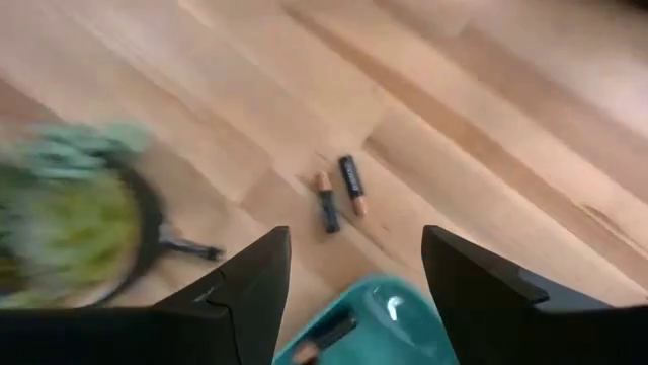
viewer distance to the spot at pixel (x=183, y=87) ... 26 centimetres
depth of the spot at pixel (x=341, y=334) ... 23 centimetres
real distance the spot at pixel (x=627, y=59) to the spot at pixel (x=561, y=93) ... 5 centimetres
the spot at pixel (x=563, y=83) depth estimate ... 23 centimetres
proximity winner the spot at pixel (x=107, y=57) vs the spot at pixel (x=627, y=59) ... the spot at pixel (x=627, y=59)
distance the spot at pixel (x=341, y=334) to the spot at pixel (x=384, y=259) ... 6 centimetres
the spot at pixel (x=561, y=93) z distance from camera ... 23 centimetres
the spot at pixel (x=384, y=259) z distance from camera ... 24 centimetres
